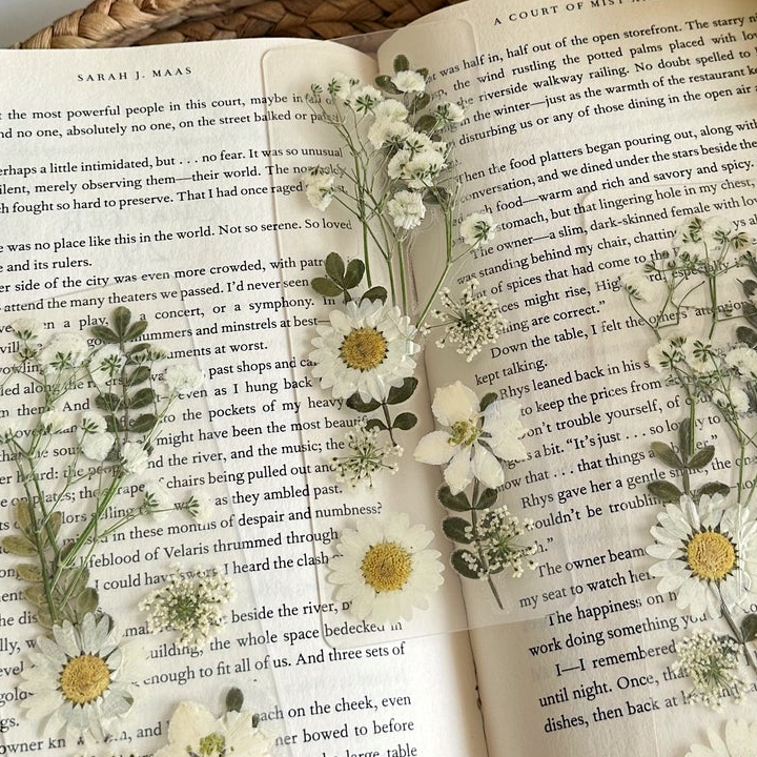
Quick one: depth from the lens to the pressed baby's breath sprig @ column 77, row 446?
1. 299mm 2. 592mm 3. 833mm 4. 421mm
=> 4.
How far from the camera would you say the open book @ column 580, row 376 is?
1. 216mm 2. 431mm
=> 2.
